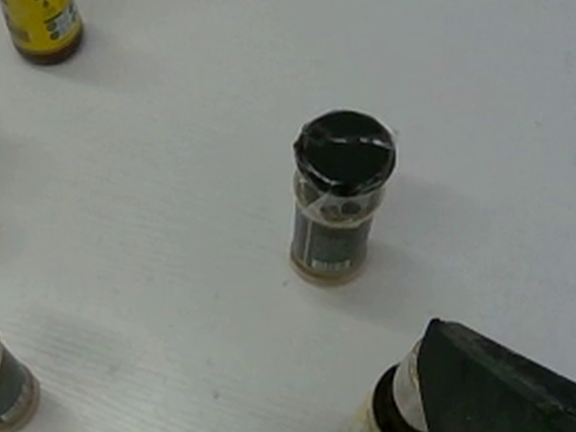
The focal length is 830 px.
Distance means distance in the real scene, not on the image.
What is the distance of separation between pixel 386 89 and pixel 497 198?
8.8 centimetres

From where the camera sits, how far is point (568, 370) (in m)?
0.418

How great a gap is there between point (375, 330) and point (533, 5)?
9.09 inches

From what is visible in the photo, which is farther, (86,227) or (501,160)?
(501,160)

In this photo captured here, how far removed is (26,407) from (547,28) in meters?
0.366

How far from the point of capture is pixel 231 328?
16.43 inches

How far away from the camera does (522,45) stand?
19.90 inches

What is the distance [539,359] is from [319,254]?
0.119 metres

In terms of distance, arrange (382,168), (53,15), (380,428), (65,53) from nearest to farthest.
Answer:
(380,428), (382,168), (53,15), (65,53)

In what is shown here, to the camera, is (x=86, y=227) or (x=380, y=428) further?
(x=86, y=227)

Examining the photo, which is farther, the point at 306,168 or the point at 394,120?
the point at 394,120

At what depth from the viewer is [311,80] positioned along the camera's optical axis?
488 millimetres

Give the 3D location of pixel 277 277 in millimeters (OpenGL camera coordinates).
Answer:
(-6, -32, -431)

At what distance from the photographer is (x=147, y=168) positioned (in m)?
0.456

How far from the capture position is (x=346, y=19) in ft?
1.669

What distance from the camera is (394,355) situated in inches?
16.40

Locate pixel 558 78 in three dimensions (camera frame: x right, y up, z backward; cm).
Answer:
(15.2, 7.8, -49.6)

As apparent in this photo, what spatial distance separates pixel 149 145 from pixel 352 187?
163mm

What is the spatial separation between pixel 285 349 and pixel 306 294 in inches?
1.22

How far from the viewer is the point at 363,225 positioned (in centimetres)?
37.9

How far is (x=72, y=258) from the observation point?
1.407 feet

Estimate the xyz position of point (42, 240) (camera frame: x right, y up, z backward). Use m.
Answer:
(-0.132, -0.013, -0.433)

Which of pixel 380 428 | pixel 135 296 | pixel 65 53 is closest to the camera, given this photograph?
pixel 380 428
